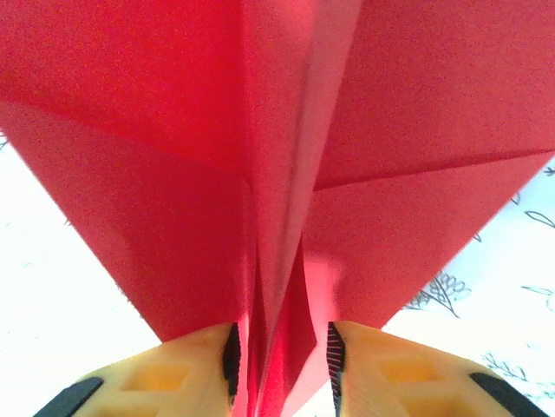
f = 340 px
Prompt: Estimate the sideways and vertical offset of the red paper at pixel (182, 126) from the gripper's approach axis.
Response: left by 2.3 centimeters / up by 5.6 centimeters

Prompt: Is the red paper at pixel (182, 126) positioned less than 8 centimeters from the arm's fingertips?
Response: yes

